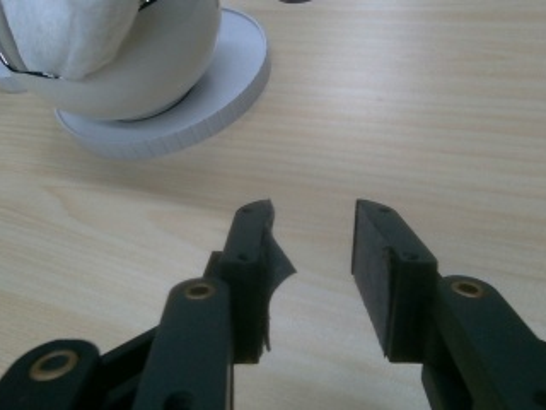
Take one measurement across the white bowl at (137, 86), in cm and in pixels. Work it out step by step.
Actual span ≈ 10.4 cm
Opposite edges: (58, 106), (217, 26)
Span in pixels = √((217 - 58)² + (106 - 26)²) = 178 px
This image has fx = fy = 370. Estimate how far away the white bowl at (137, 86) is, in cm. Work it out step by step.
Depth = focal length × actual span / span in pixels = 370 × 10.4 / 178 = 21.6 cm
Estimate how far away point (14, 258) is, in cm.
21.5
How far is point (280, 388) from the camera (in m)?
0.15
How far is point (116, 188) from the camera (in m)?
0.23
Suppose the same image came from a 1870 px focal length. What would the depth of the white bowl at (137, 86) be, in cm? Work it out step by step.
Depth = focal length × actual span / span in pixels = 1870 × 10.4 / 178 = 109.3 cm
